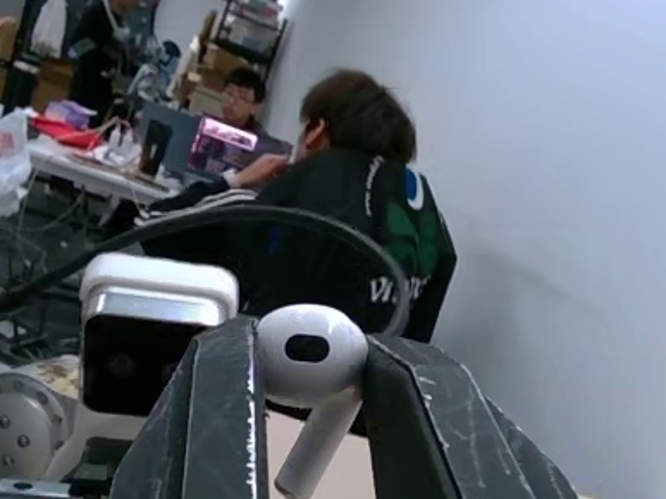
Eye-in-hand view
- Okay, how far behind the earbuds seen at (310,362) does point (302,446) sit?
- about 2.0 cm
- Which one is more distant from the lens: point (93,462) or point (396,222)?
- point (396,222)
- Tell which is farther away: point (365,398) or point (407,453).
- point (365,398)
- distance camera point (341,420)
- about 11.2 cm
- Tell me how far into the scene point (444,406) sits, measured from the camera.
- about 7.5 cm
